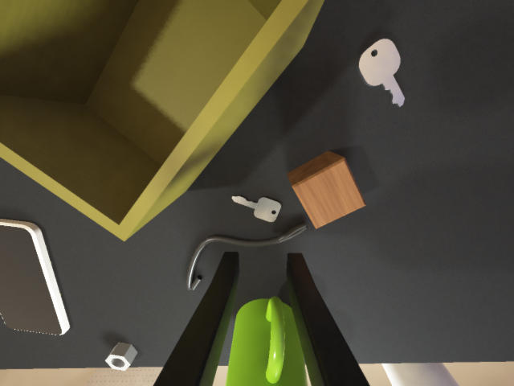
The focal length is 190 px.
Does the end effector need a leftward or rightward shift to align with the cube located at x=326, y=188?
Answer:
right
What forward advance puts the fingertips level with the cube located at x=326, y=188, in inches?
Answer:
around 0.5in
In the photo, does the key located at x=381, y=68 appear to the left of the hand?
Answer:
no
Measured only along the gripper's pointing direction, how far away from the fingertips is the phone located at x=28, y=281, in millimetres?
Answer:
around 45mm
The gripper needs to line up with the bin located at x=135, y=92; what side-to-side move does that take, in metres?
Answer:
left 0.092m
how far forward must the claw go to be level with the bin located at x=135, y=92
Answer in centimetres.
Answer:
around 4.8cm
